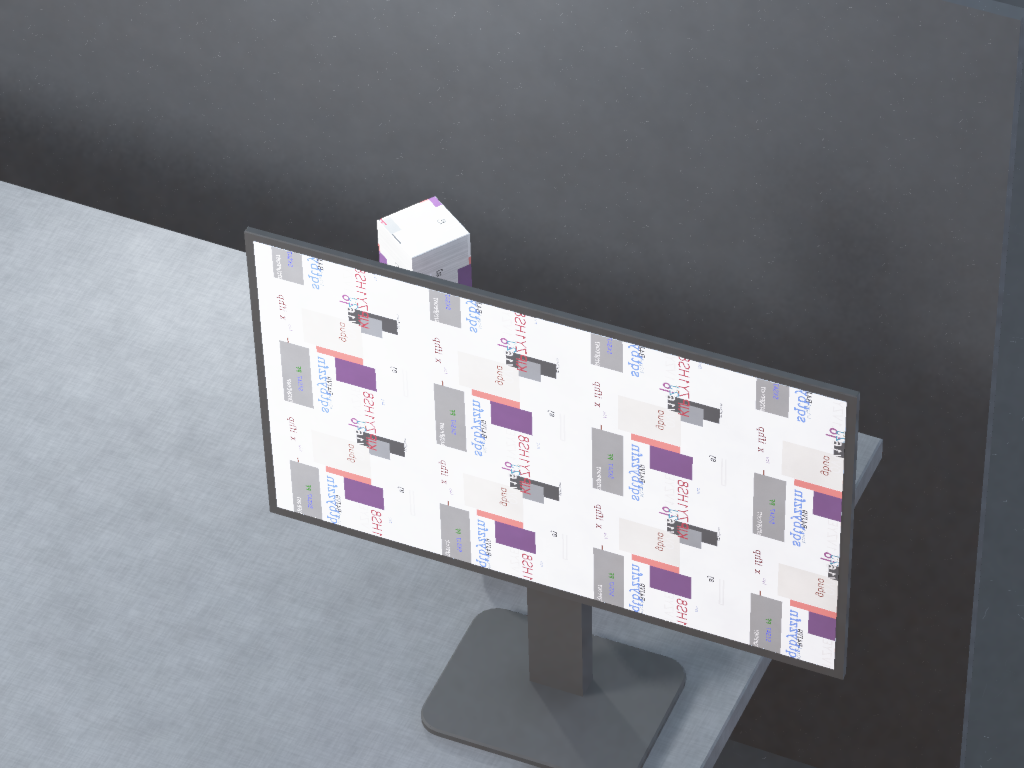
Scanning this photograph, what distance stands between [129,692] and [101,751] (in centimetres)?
7.7

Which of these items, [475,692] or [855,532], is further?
[855,532]

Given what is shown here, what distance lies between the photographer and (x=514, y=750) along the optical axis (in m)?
3.789

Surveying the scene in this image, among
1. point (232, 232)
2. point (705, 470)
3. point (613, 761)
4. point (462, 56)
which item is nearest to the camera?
point (705, 470)

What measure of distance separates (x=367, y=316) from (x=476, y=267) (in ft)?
3.625

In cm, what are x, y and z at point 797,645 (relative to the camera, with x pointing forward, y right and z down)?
(364.8, 25.8, 23.6)

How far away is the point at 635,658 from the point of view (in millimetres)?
3870

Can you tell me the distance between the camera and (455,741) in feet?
12.497

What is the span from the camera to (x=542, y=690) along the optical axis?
384.3cm

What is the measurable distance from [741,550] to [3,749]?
0.747m

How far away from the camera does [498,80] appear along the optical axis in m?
4.474

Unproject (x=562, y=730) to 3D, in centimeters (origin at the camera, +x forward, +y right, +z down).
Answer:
(380.6, 4.8, 32.7)

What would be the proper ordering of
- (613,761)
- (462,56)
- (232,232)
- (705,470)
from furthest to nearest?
(232,232)
(462,56)
(613,761)
(705,470)

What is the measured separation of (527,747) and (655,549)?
27.1 cm

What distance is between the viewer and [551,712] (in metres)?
3.822

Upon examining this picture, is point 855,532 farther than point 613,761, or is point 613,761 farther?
point 855,532

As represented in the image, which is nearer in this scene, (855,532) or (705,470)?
(705,470)

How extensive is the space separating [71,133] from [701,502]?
149.6 centimetres

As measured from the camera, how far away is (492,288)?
4.699 metres

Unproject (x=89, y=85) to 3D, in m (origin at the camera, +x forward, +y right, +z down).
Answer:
(4.765, -0.499, -0.352)

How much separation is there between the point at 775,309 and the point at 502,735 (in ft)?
2.905

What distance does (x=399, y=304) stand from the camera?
11.683ft

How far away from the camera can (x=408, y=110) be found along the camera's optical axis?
14.977 ft
